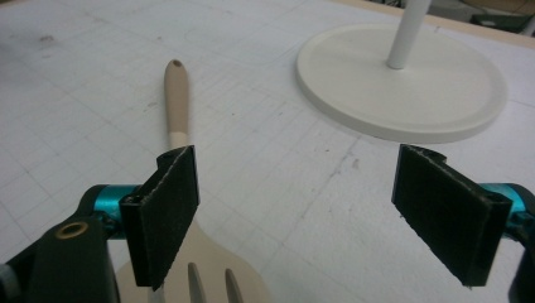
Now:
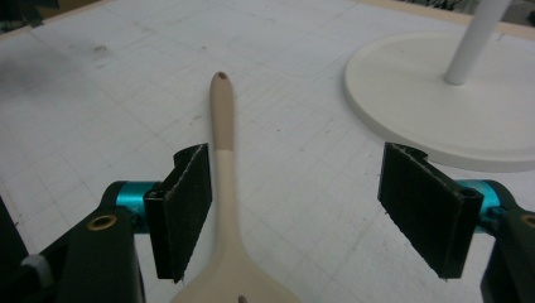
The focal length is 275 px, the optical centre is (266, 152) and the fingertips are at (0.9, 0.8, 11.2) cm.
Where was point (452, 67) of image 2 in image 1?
[392, 54]
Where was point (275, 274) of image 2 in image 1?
[228, 245]
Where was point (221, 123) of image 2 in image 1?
[175, 108]
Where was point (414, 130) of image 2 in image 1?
[361, 110]
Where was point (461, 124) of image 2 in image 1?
[401, 103]
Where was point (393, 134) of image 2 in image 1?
[341, 114]
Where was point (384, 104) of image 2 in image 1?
[333, 87]
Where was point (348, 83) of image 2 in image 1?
[301, 70]
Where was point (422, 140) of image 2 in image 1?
[367, 118]
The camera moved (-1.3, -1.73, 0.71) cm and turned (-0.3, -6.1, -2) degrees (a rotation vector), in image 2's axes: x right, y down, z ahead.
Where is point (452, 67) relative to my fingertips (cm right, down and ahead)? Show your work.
In image 1: (392, 54)
Lens distortion: small
Corrected for the turn = (392, 54) rotated by (0.3, 6.1, 2) degrees = (433, 52)
Disparity in x = 433 - 452 = -19 px
Pixels from centre = 433 - 266 = 167 px
Depth = (focal length * move right - pixels from centre * move ahead) / disparity = (275 * (-1.3) - 167 * 0.71) / (-19) = (-357.5 - 118.57) / (-19) = -476.07 / (-19) = 25.1 cm
Right of the camera ~ 17.2 cm
Down from the camera ~ -7.8 cm
From the fingertips = (right, down, depth) - fingertips = (17.2, -7.8, 25.1) - (0.9, 0.8, 11.2) = (16.3, -8.6, 13.9) cm
Would the fingertips close on that exact spot? no
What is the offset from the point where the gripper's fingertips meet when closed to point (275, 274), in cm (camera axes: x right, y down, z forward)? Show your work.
In image 1: (228, 245)
Lens distortion: small
Corrected for the turn = (228, 245) rotated by (0.3, 6.1, 2) degrees = (254, 242)
Disparity in y = 242 - 274 = -32 px
Pixels from centre = 242 - 152 = 90 px
Depth = (focal length * move down - pixels from centre * move ahead) / disparity = (275 * (-1.73) - 90 * 0.71) / (-32) = (-475.75 - 63.9) / (-32) = -539.65 / (-32) = 16.9 cm
Right of the camera = (x - centre x) * depth / focal length = (275 - 266) * 16.9 / 275 = 0.6 cm
Down from the camera = (y - centre y) * depth / focal length = (274 - 152) * 16.9 / 275 = 7.5 cm
From the fingertips = (right, down, depth) - fingertips = (0.6, 7.5, 16.9) - (0.9, 0.8, 11.2) = (-0.3, 6.7, 5.7) cm
Would the fingertips close on that exact spot? no
